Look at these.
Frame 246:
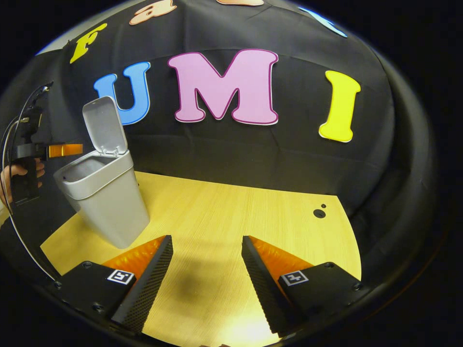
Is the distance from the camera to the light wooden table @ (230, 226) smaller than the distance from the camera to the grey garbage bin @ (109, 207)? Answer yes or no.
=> no
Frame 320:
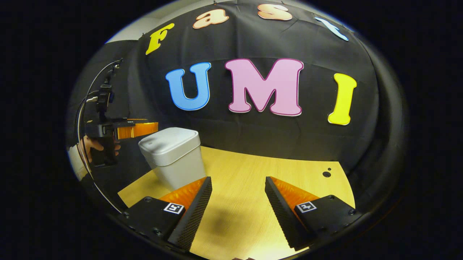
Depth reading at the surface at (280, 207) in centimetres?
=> roughly 7.9 centimetres
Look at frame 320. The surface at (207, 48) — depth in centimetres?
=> roughly 44.0 centimetres
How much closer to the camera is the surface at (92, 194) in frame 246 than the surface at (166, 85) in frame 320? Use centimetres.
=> 35.2 centimetres
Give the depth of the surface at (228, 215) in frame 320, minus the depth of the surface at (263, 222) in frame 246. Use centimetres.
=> -17.7 centimetres
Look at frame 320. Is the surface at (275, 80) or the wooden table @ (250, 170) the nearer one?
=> the surface at (275, 80)
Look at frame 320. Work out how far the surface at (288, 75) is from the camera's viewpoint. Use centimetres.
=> roughly 38.8 centimetres
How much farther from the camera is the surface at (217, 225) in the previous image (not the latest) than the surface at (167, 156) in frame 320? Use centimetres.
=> 19.0 centimetres
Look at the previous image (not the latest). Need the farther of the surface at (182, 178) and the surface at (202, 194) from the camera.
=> the surface at (182, 178)
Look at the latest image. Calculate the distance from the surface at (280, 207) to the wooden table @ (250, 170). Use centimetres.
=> roughly 52.2 centimetres
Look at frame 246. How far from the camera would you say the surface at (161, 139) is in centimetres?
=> roughly 57.1 centimetres
